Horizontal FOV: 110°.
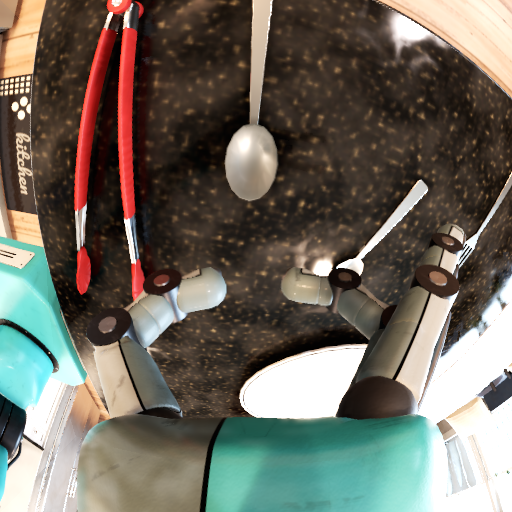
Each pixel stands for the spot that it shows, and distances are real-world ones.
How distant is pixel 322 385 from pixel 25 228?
1751mm

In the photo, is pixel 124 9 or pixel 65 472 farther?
pixel 65 472

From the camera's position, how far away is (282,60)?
5.91 inches

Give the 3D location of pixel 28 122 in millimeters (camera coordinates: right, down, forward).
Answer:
(-1124, -660, 856)

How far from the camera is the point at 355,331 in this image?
0.31 metres

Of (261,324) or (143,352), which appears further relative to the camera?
(261,324)

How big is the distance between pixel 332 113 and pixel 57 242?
284 mm

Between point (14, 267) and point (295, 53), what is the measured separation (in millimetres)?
427

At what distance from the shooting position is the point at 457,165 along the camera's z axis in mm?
190

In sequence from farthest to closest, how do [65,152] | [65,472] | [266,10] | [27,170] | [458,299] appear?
[65,472] → [27,170] → [458,299] → [65,152] → [266,10]

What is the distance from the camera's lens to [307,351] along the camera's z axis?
301mm

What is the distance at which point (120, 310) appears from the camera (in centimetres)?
8.5

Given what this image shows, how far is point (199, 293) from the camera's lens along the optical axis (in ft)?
0.33

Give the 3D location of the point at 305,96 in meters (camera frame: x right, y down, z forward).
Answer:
(0.035, -0.114, 0.165)

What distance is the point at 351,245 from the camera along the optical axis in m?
0.24

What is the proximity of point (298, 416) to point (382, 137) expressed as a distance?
464mm

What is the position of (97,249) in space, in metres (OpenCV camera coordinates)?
(-0.157, -0.006, 0.232)

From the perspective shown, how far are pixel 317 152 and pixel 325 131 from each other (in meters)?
0.02

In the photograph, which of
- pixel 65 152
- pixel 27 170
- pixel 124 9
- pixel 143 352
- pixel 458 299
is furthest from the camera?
pixel 27 170

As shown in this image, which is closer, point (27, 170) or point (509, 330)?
point (509, 330)

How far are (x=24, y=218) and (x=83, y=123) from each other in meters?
1.61

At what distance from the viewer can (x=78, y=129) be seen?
0.17 meters

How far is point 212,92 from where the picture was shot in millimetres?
162
